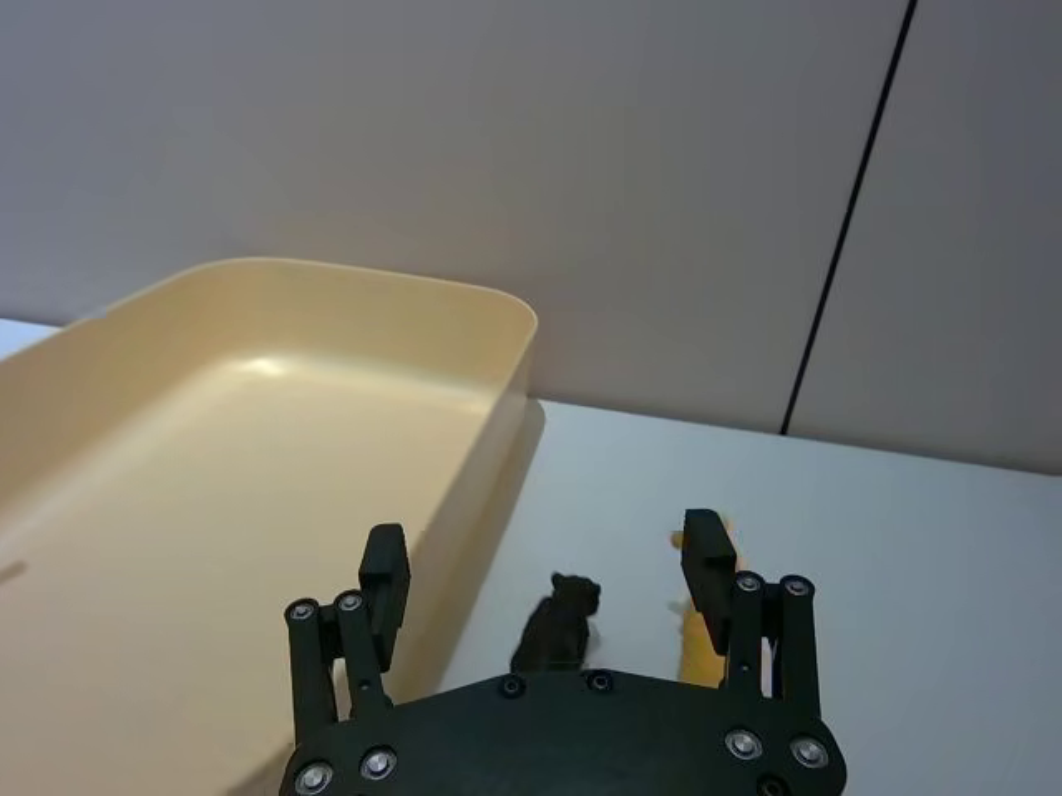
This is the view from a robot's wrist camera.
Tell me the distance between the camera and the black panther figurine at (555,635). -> 0.297 m
